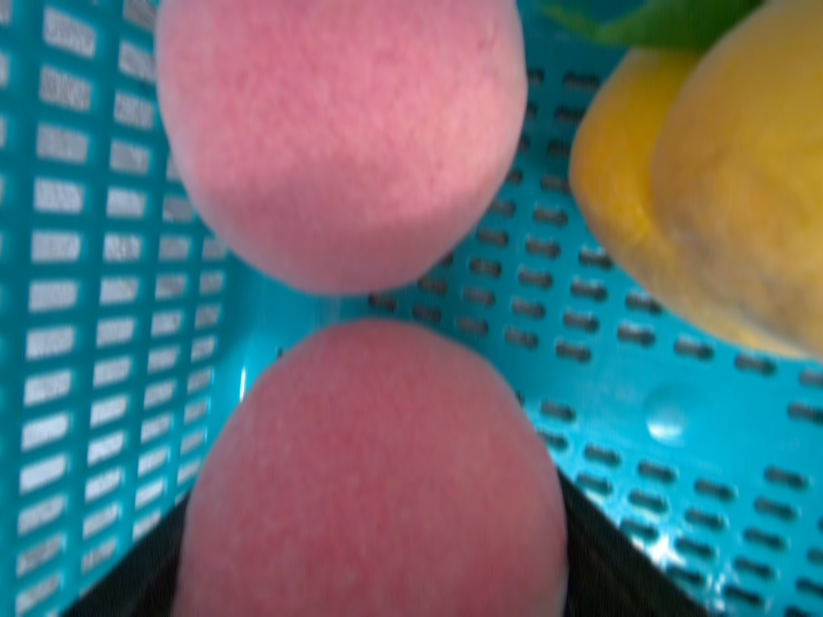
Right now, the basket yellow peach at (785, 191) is 9 cm from the gripper tips.
